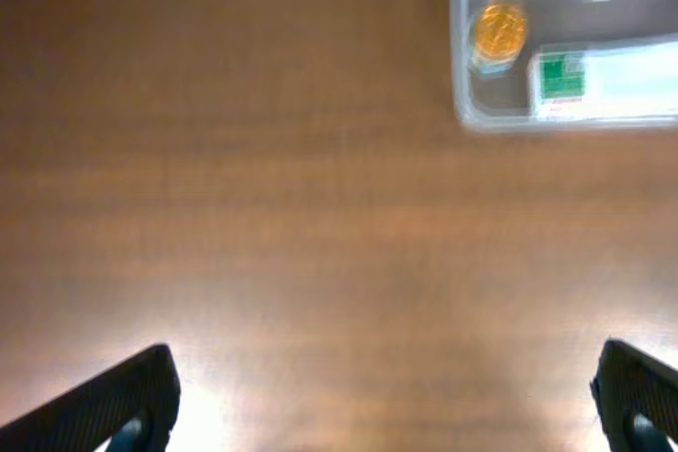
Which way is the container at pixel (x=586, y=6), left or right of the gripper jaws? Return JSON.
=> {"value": "right"}
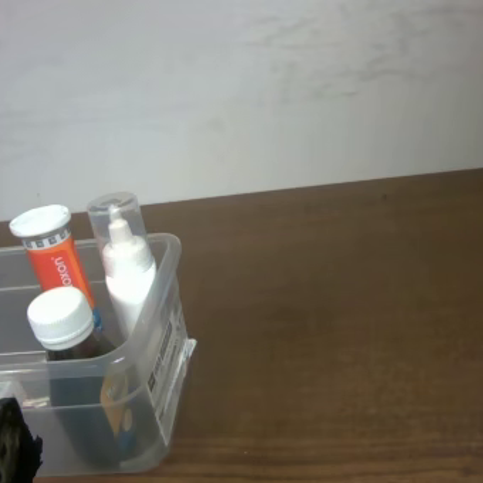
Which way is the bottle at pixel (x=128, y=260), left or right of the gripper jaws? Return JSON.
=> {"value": "left"}
